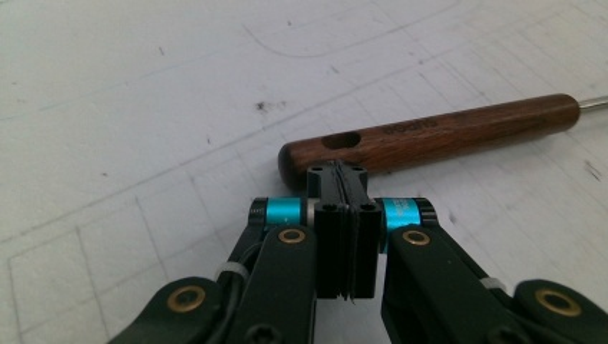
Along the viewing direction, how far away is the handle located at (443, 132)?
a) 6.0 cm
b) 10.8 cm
b
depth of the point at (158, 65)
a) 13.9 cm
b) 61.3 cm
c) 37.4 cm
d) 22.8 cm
a
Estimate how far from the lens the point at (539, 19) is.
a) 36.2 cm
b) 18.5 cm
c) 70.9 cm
b
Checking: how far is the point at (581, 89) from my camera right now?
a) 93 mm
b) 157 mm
b
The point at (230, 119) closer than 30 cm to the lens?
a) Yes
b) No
a
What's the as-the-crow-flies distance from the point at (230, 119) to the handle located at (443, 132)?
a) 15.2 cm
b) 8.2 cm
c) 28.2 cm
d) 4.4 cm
b
